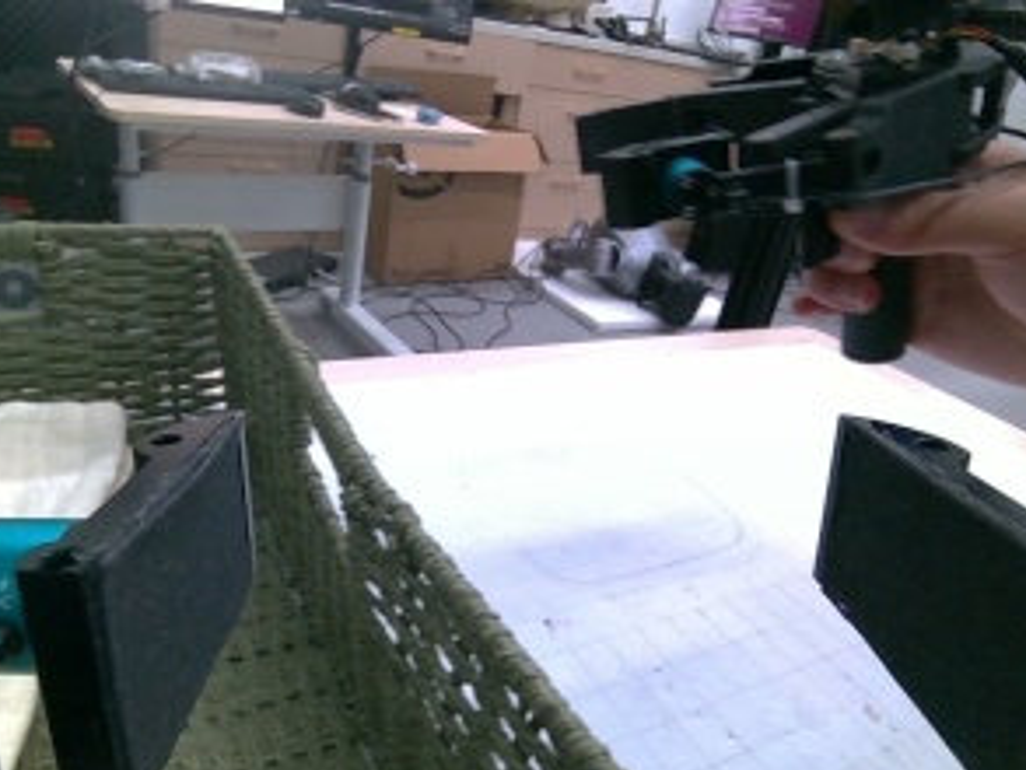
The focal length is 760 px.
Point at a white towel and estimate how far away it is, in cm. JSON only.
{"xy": [36, 463], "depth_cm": 35.2}
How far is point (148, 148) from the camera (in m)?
2.44
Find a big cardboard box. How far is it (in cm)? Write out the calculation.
Position in the image: (442, 211)
Opposite edges: (452, 73), (456, 276)
Apparent size = sqrt((456 - 452)^2 + (276 - 73)^2) = 203 px
Physical size ≈ 75.0 cm
Depth = focal length * physical size / apparent size = 760 * 75.0 / 203 = 280.8 cm
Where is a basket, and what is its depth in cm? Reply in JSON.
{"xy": [383, 726], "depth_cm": 25.4}
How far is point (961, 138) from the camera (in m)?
0.23
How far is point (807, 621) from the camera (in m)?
0.38
